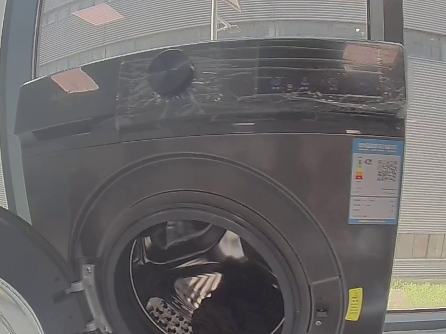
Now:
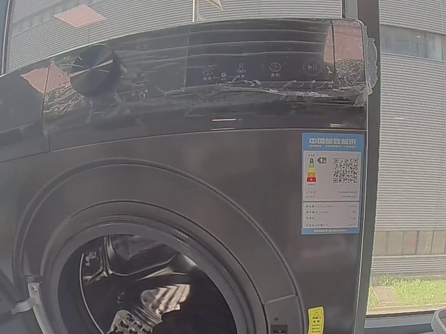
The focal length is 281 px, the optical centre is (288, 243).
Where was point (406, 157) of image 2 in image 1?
[419, 160]
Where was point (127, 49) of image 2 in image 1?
[201, 56]
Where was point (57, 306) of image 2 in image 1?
[112, 287]
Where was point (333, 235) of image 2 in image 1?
[374, 225]
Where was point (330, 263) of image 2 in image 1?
[370, 250]
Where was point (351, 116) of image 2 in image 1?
[394, 125]
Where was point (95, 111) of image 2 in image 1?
[169, 109]
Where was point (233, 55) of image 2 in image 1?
[297, 69]
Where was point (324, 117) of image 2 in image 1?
[371, 126]
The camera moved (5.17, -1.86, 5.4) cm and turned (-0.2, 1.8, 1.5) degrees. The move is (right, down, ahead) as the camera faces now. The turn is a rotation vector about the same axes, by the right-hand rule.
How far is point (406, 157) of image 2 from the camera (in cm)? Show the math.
Same point in image 1: (419, 160)
Lens distortion: too large to triangulate
Estimated depth ≈ 91.0 cm
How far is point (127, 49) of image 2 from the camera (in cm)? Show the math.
Same point in image 1: (201, 56)
Lens distortion: too large to triangulate
Estimated depth ≈ 24.8 cm
